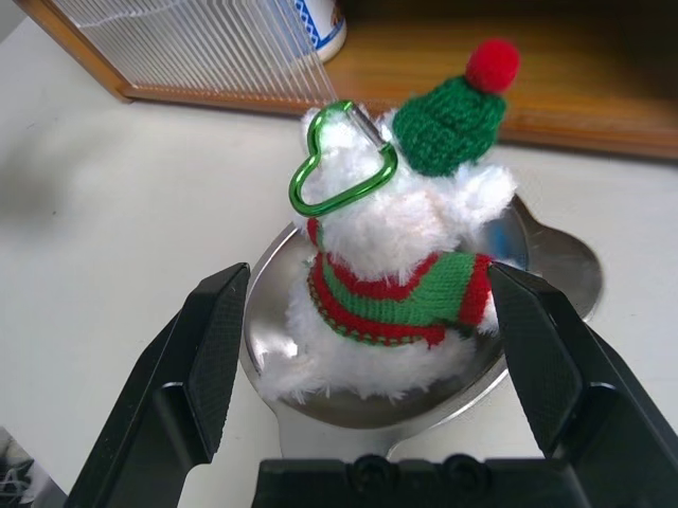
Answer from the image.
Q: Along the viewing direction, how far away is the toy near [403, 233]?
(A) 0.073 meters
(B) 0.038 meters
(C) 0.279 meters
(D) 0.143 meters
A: (D) 0.143 meters
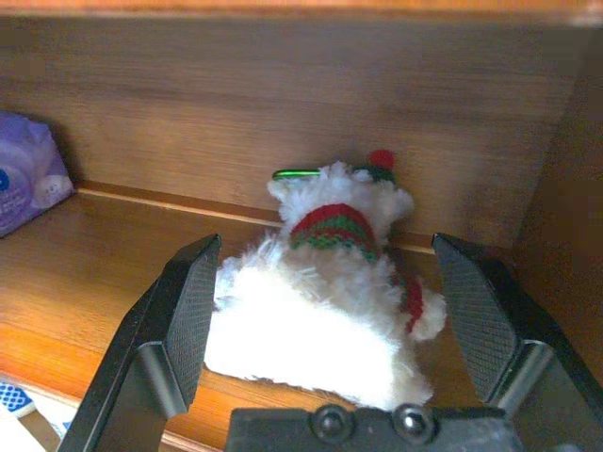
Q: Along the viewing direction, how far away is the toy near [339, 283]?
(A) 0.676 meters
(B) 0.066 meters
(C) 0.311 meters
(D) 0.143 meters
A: (D) 0.143 meters
